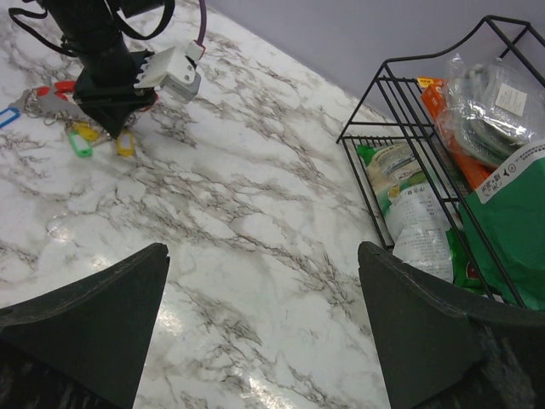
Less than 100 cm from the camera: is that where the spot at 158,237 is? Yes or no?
yes
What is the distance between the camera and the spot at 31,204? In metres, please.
0.430 m
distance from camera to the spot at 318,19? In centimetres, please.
63.0 cm
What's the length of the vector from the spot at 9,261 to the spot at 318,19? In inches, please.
24.6 in
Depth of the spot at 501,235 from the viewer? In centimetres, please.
32.1 cm
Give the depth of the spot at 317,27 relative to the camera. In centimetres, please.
64.2 cm
